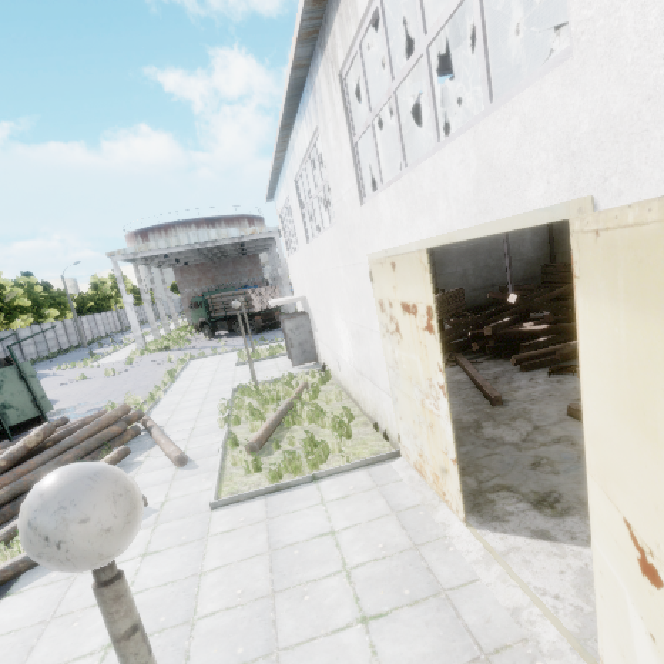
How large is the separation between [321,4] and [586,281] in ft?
23.8

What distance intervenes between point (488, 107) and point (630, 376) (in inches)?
106

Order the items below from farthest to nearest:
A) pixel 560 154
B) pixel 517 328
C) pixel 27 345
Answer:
pixel 27 345 > pixel 517 328 > pixel 560 154

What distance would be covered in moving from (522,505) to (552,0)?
1002 cm

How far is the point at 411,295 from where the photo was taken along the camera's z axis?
646cm

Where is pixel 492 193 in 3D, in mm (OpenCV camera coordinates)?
(1408, -1189, 3963)

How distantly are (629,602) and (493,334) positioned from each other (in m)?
12.3

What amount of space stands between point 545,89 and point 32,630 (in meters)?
8.39

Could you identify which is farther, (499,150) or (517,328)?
(517,328)

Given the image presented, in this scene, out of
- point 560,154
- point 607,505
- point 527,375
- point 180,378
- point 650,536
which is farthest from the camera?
point 180,378

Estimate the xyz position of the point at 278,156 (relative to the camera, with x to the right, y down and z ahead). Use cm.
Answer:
(-171, -591, 1650)

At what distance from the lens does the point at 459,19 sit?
30.6 feet

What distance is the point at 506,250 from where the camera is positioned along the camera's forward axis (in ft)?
60.8

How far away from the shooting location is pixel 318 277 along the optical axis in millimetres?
15193

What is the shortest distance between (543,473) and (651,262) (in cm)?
612

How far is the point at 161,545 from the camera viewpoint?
7.66 m

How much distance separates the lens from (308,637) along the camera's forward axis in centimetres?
488

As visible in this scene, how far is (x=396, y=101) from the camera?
5947 mm

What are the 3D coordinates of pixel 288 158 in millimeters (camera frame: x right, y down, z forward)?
(-1344, -5699, 16130)

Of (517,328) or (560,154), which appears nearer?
(560,154)

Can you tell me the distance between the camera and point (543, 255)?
2769cm

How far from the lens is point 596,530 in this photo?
3052 millimetres

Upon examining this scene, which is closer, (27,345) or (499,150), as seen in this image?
(499,150)
